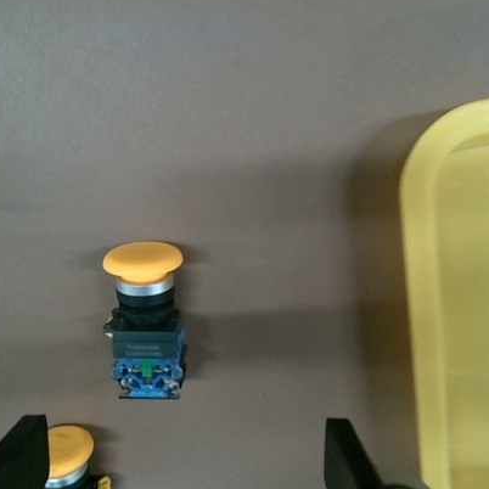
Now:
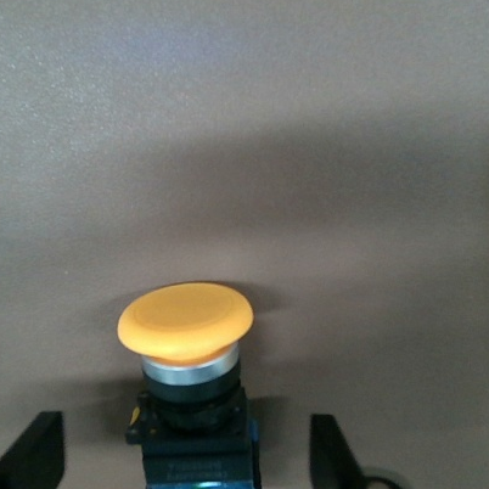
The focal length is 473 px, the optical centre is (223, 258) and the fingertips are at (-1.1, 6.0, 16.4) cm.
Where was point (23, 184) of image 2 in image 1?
[51, 173]
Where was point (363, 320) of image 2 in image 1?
[254, 273]
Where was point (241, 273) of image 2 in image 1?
[181, 237]
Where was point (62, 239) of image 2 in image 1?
[73, 209]
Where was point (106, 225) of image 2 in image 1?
[101, 203]
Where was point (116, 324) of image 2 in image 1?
[101, 261]
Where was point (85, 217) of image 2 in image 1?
[88, 197]
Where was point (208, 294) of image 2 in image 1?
[158, 246]
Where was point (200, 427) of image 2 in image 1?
[147, 324]
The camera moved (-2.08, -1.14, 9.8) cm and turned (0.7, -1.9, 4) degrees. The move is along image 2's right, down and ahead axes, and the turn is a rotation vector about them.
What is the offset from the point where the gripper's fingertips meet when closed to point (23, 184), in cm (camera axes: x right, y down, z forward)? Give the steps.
In image 1: (51, 173)
Lens distortion: small
Without the rotation = (51, 173) rotated by (-0.7, 1.9, -4) degrees = (64, 191)
Shift in x = 64 - 23 = 41 px
Pixels from centre = 64 - 223 = -159 px
Depth = (focal length × move right - pixels from centre × move ahead) / shift = (473 × (-2.08) - (-159) × 9.8) / 41 = (-983.84 - (-1558.2)) / 41 = 574.36 / 41 = 14.0 cm
Right of the camera = (x - centre x) × depth / focal length = (23 - 223) × 14.0 / 473 = -5.9 cm
Down from the camera = (y - centre y) × depth / focal length = (184 - 258) × 14.0 / 473 = -2.2 cm
Offset = (right, down, depth) - fingertips = (-5.9, -2.2, 14.0) - (-1.1, 6.0, 16.4) = (-4.8, -8.2, -2.4) cm
Is that point where the fingertips would close? no
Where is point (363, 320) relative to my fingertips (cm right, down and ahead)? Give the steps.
In image 1: (254, 273)
Lens distortion: small
Without the rotation = (254, 273) rotated by (-0.7, 1.9, -4) degrees = (271, 276)
Shift in x = 271 - 363 = -92 px
Pixels from centre = 271 - 223 = 48 px
Depth = (focal length × move right - pixels from centre × move ahead) / shift = (473 × (-2.08) - 48 × 9.8) / (-92) = (-983.84 - 470.4) / (-92) = -1454.24 / (-92) = 15.8 cm
Right of the camera = (x - centre x) × depth / focal length = (363 - 223) × 15.8 / 473 = 4.7 cm
Down from the camera = (y - centre y) × depth / focal length = (320 - 258) × 15.8 / 473 = 2.1 cm
Offset = (right, down, depth) - fingertips = (4.7, 2.1, 15.8) - (-1.1, 6.0, 16.4) = (5.8, -3.9, -0.6) cm
Is that point where the fingertips would close? no
